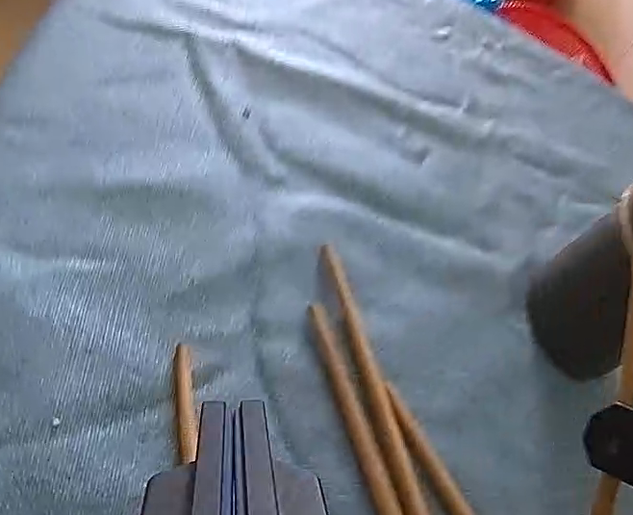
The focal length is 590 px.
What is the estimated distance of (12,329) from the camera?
194mm

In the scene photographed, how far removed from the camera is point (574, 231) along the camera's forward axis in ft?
1.270

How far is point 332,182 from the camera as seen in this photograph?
1.008 ft

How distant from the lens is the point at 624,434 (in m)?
0.136

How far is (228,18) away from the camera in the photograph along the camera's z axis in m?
0.355

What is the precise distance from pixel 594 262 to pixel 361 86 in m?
0.180

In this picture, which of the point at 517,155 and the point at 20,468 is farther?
the point at 517,155

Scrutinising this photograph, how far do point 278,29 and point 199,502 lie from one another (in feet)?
1.118

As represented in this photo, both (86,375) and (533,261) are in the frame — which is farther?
(533,261)

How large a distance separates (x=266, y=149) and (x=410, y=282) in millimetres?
99

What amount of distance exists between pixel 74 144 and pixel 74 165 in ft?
0.040

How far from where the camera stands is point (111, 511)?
176mm

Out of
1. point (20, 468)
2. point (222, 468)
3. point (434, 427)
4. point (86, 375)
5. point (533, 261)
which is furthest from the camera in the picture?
point (533, 261)

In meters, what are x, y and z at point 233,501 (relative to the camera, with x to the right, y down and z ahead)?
(-0.013, 0.039, 0.090)

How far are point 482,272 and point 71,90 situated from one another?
0.777 ft

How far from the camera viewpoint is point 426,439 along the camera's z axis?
246 millimetres

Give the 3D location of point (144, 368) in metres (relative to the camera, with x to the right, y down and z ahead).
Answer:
(-0.063, 0.041, 0.210)

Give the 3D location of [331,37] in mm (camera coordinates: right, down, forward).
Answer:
(13, -152, 391)

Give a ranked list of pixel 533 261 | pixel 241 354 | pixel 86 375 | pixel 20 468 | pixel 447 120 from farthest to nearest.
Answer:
1. pixel 447 120
2. pixel 533 261
3. pixel 241 354
4. pixel 86 375
5. pixel 20 468

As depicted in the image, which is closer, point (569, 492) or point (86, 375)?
point (86, 375)

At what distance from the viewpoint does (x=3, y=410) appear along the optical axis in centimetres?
17.7

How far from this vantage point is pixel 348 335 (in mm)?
257

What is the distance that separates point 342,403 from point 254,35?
0.237 metres
